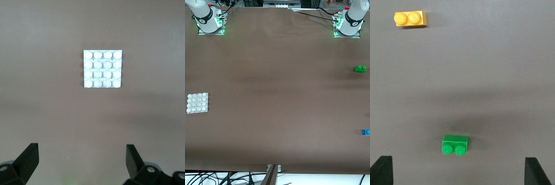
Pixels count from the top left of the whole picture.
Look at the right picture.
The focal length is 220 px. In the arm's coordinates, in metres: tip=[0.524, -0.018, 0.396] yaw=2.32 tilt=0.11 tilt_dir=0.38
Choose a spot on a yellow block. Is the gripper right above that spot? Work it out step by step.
Yellow block: pixel (410, 19)
Where the gripper would land: (476, 71)
Gap right in the picture ≈ -0.143 m
Gap up in the picture ≈ 0.126 m
Picture right, in the arm's axes = (cos(yaw), sin(yaw)) = (cos(2.32), sin(2.32)) = (-0.681, 0.732)
Picture up, in the arm's axes = (-sin(yaw), cos(yaw)) = (-0.732, -0.681)
Move = gap right × picture right + gap up × picture up = -0.143 × (-0.681, 0.732) + 0.126 × (-0.732, -0.681) = (0.005, -0.190) m
Goal = tip + move = (0.524, -0.018) + (0.005, -0.190) = (0.529, -0.208) m
Length of the move = √(0.005² + (-0.190)²) = 0.190 m
Lined up (within 0.02 m)? 0.190 ≥ 0.02, so no
